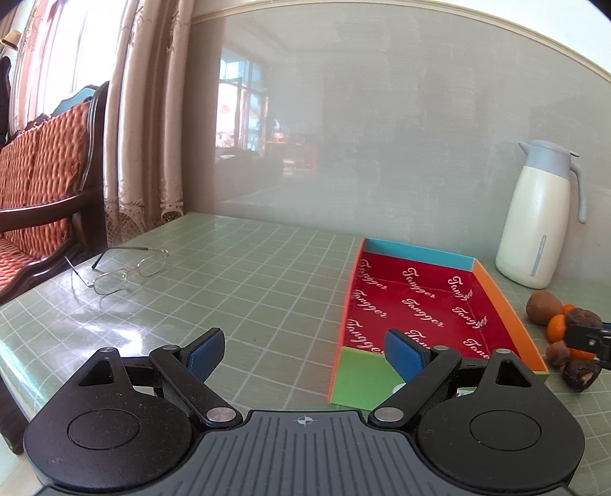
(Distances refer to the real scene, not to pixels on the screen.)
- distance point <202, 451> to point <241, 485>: 1.2 centimeters
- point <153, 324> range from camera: 25.3 centimeters
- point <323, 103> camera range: 52.3 centimeters
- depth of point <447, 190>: 51.2 centimeters
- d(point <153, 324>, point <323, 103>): 51.1 centimeters
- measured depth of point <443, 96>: 44.6 centimeters
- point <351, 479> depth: 4.1 centimeters
